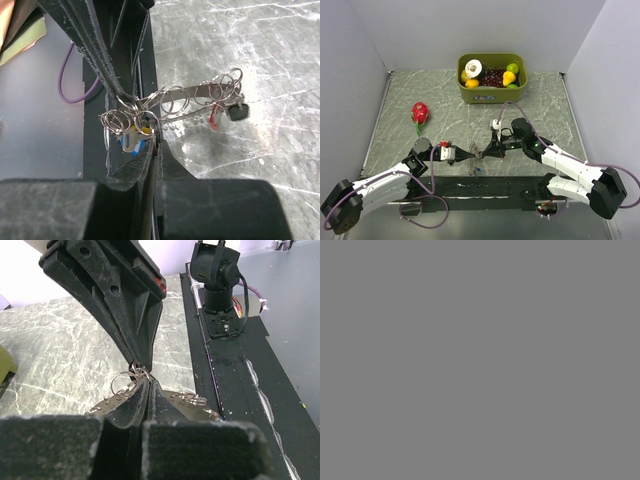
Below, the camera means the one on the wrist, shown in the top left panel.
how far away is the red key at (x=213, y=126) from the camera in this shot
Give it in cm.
Estimated at 29.0 cm.
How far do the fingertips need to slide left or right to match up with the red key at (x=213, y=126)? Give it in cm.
Close to 7.8 cm right.
